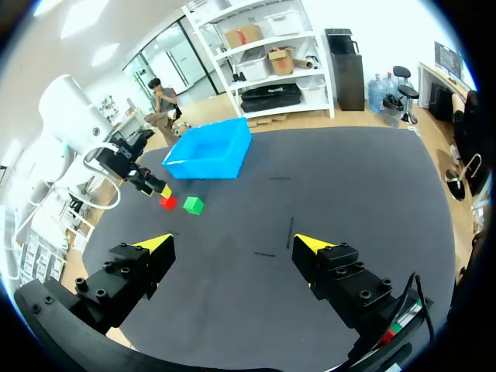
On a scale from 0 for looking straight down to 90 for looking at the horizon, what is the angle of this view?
Around 44 degrees.
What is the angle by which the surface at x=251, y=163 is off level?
Around 0 degrees.
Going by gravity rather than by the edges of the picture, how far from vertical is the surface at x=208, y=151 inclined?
Around 86 degrees.
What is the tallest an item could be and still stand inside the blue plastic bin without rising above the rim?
Around 7 cm.
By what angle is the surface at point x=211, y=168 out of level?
Around 86 degrees.
